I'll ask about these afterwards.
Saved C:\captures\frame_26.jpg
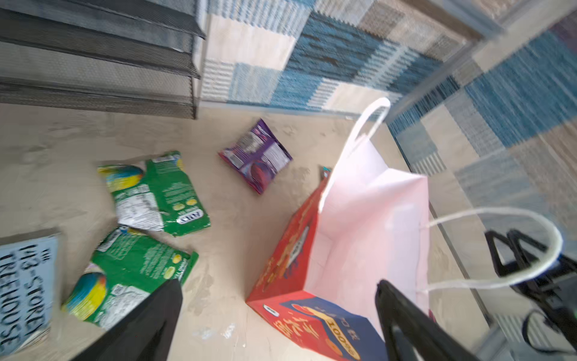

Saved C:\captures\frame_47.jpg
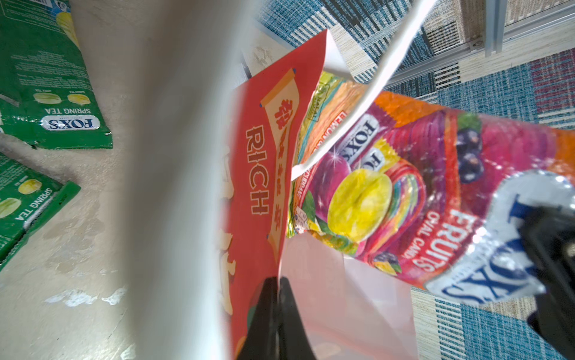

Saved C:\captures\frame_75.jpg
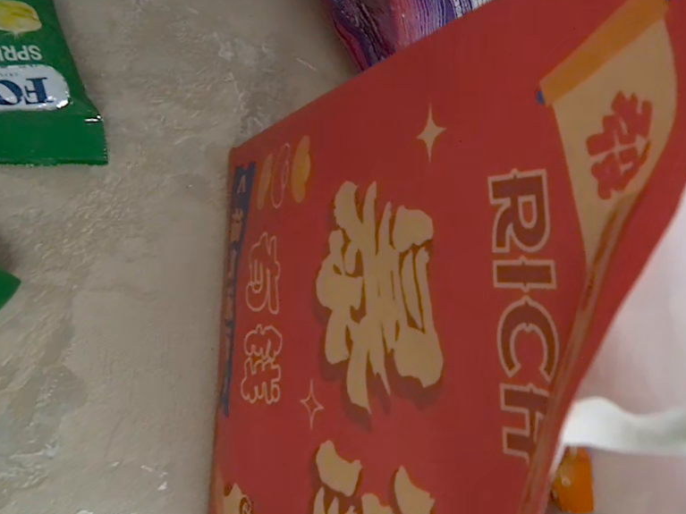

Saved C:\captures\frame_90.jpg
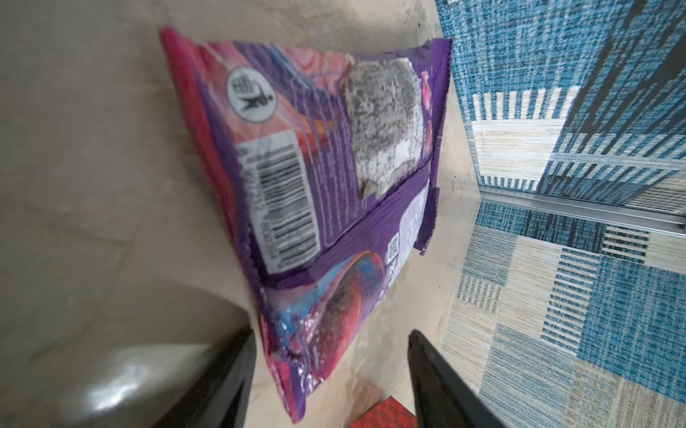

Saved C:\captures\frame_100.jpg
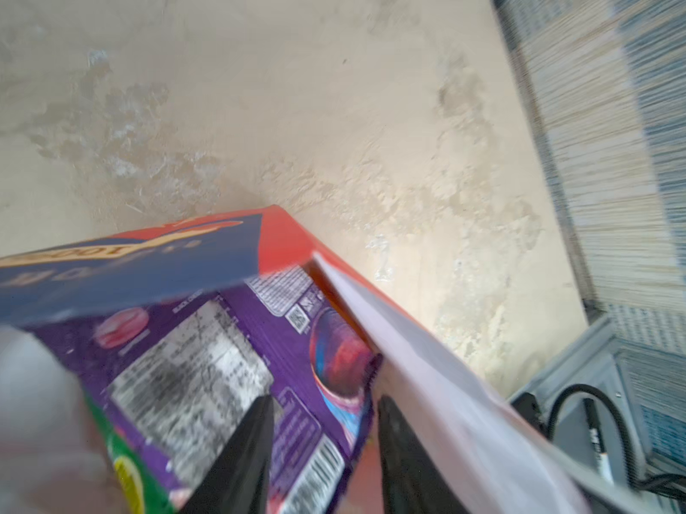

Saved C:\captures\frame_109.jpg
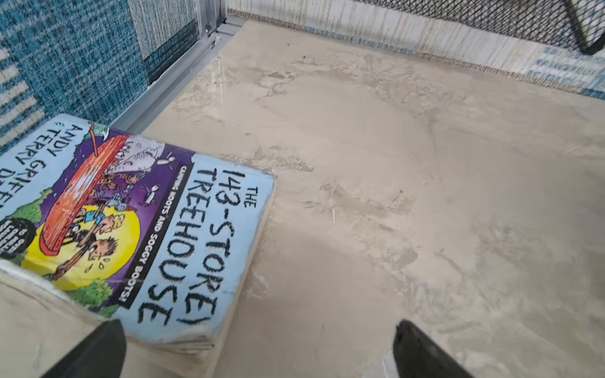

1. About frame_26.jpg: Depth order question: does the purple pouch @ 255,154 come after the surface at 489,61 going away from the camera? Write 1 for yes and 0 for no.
0
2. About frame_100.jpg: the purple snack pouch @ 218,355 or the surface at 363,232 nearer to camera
The purple snack pouch @ 218,355.
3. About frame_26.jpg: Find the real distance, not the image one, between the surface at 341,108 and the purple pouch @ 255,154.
17.4 inches.
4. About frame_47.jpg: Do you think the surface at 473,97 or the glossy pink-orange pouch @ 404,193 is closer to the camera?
The glossy pink-orange pouch @ 404,193.
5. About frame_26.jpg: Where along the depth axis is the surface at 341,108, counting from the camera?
29.7 inches.
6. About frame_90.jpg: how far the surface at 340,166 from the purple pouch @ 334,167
0.1 inches.
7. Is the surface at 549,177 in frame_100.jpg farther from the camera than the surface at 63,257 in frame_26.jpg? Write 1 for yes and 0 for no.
1
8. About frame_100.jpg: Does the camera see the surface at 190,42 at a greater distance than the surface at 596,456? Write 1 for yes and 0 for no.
0
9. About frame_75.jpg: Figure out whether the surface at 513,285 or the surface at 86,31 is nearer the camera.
The surface at 513,285.
